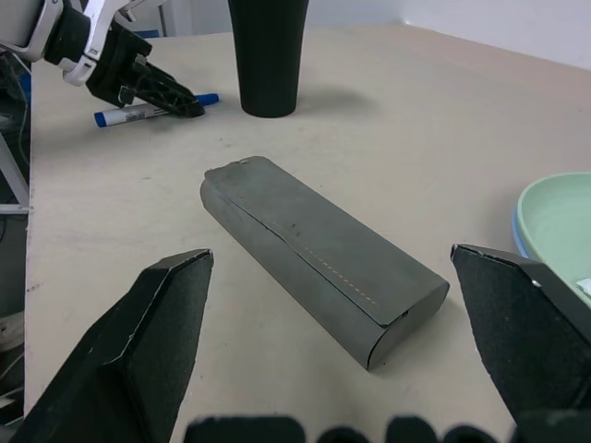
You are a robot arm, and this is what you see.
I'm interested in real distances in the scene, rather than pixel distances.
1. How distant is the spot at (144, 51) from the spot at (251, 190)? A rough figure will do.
20 cm
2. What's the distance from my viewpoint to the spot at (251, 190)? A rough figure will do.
22 cm
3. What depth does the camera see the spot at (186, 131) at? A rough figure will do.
34 cm
